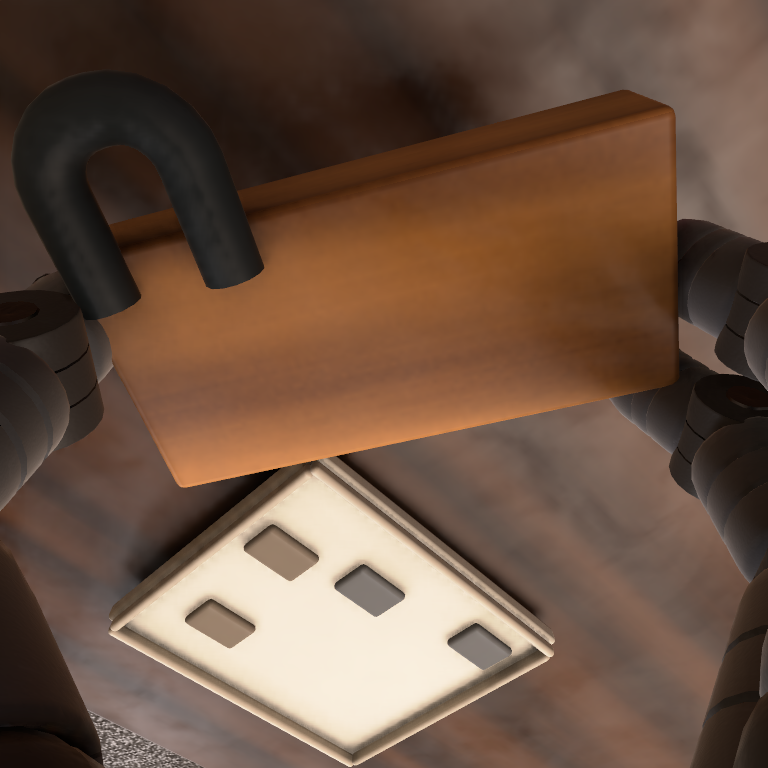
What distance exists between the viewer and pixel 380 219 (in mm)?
124

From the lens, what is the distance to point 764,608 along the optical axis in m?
0.092

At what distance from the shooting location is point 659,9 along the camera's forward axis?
176 mm

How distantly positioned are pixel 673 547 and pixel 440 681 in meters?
0.123

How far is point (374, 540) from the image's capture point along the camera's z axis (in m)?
0.257

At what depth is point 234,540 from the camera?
256 mm

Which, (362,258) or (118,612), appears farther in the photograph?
(118,612)

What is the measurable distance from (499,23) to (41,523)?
25.0 cm

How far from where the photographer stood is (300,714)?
1.038 ft

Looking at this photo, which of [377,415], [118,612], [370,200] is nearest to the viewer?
[370,200]

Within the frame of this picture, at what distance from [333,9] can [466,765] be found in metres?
0.375

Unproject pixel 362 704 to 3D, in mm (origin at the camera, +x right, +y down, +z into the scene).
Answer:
(-10, 154, 313)

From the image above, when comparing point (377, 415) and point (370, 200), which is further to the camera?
point (377, 415)

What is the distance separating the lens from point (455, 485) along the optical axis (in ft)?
0.858

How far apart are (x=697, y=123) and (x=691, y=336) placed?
0.237ft

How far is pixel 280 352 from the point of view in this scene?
5.45 inches

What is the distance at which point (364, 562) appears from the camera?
263mm

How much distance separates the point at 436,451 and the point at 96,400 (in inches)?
5.76

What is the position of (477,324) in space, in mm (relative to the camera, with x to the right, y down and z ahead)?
(20, -12, 136)

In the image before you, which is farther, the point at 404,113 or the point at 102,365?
the point at 404,113

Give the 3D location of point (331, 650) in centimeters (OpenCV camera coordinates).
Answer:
(-2.4, 12.0, 29.2)

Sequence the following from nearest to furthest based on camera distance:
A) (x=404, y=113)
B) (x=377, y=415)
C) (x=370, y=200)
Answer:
(x=370, y=200) → (x=377, y=415) → (x=404, y=113)

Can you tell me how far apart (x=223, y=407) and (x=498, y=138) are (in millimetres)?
81
